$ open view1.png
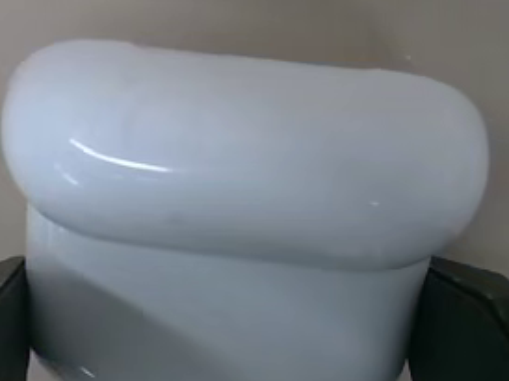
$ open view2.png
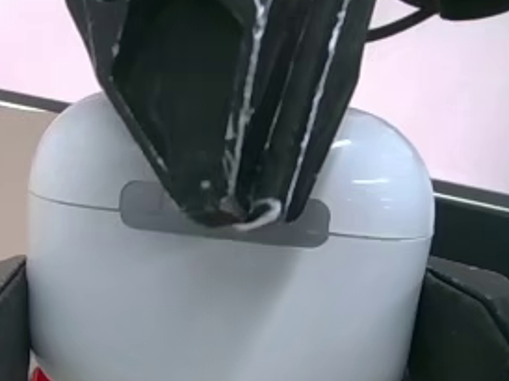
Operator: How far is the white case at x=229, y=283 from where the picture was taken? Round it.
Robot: 9 cm
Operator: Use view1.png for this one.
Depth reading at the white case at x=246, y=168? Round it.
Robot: 8 cm
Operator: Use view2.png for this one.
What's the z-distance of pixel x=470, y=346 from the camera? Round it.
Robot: 8 cm
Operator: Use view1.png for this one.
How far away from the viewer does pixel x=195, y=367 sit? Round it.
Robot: 9 cm
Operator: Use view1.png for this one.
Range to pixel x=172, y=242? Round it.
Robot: 8 cm
